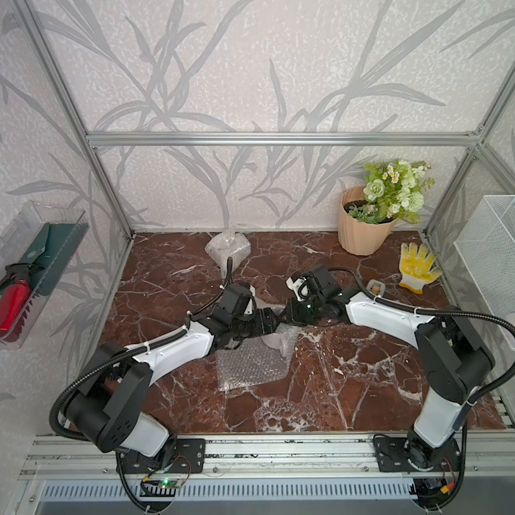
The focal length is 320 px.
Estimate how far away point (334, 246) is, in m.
1.190
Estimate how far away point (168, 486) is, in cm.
71.0
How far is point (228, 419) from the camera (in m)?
0.806
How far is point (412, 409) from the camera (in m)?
0.824
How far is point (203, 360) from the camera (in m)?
0.908
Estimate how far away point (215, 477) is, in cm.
72.8
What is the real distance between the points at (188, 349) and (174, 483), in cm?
37.8
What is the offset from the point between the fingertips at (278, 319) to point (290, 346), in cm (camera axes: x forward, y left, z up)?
-5.1, -3.1, -6.5
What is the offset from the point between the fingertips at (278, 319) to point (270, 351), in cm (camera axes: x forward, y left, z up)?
1.8, 2.3, -9.7
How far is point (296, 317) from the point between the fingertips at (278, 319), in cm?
10.5
